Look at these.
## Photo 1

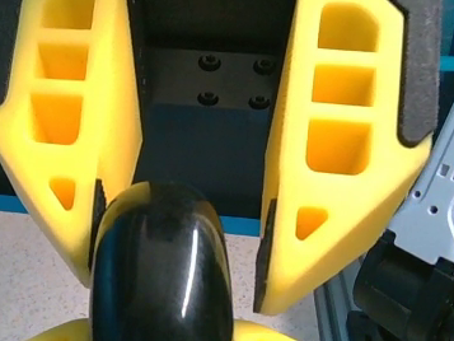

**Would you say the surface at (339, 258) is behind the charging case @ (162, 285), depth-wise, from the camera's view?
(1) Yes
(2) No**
(1)

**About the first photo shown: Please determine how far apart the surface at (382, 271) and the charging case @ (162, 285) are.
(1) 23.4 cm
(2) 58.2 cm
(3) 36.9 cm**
(3)

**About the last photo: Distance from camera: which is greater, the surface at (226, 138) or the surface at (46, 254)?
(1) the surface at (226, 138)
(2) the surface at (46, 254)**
(1)

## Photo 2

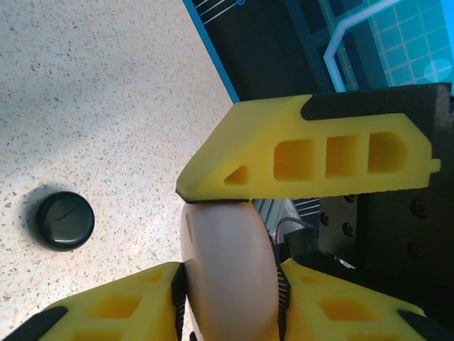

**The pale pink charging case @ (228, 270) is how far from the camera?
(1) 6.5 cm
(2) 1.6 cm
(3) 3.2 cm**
(1)

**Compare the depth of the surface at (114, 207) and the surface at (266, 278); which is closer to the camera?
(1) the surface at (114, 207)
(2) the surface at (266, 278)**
(2)

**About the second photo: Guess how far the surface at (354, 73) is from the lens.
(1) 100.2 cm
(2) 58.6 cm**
(2)

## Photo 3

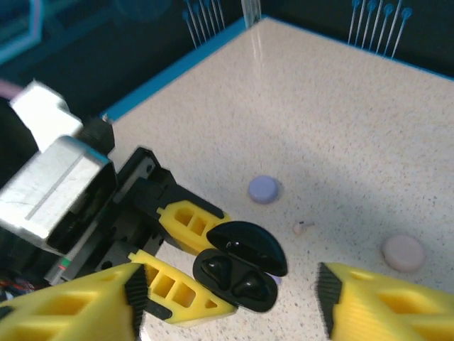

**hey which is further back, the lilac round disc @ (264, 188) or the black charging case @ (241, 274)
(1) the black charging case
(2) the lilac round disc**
(2)

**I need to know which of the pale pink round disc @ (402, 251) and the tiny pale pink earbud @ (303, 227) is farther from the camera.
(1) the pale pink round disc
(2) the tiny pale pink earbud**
(2)

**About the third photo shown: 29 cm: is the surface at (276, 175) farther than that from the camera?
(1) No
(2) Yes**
(2)

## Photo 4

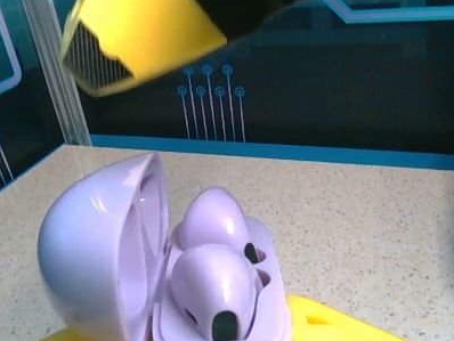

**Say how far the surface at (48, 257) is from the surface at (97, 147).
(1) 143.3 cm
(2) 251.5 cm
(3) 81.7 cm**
(3)

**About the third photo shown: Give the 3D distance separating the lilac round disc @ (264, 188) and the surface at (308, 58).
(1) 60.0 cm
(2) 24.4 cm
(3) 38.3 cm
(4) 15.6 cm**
(3)

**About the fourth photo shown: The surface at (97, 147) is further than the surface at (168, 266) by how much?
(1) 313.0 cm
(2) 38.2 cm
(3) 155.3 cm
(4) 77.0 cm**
(4)

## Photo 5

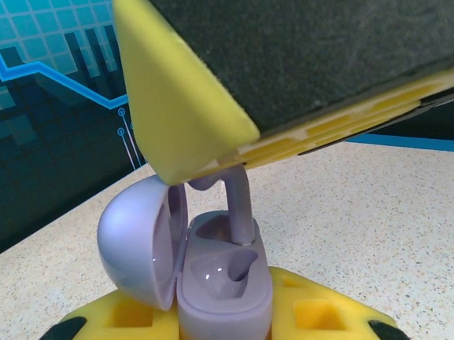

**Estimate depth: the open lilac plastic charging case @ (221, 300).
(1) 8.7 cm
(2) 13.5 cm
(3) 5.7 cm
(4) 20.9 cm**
(3)

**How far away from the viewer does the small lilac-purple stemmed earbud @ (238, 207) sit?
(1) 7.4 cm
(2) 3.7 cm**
(1)

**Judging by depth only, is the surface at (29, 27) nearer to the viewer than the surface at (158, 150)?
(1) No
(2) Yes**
(1)

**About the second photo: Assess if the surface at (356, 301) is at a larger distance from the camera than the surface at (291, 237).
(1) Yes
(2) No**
(2)

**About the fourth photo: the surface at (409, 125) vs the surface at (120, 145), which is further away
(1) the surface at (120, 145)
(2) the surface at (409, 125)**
(1)

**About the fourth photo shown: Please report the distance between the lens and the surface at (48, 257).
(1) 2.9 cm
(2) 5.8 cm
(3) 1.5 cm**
(2)

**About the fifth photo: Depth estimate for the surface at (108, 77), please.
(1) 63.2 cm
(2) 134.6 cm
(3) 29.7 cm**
(1)

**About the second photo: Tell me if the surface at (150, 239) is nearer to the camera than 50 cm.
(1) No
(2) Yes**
(2)

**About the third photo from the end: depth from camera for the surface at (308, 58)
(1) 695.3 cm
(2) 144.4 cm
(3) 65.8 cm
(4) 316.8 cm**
(3)

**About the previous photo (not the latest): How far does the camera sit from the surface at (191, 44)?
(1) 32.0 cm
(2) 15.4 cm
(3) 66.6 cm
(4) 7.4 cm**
(2)

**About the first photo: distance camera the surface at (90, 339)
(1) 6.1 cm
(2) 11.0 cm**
(1)

